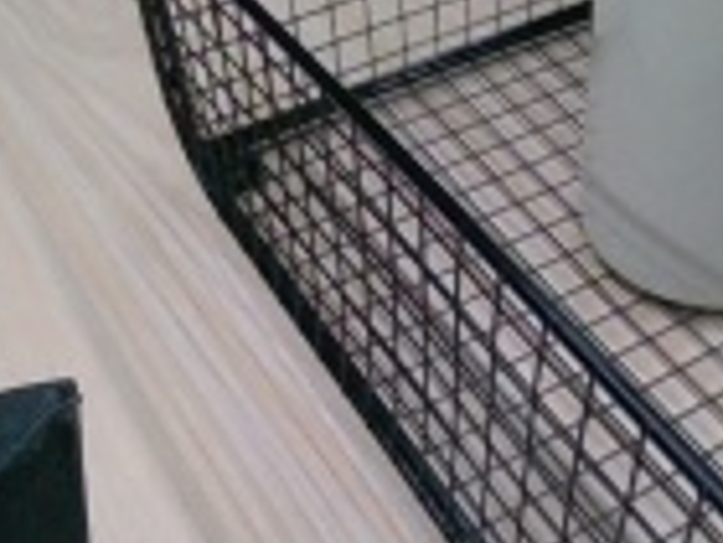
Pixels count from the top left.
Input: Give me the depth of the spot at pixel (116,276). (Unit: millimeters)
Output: Roughly 341 mm.
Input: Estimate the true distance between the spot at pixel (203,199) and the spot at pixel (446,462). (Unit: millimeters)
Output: Roughly 131 mm.
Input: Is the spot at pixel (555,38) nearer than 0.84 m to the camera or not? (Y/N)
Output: Y.
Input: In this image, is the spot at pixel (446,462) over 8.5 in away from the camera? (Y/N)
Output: Y.
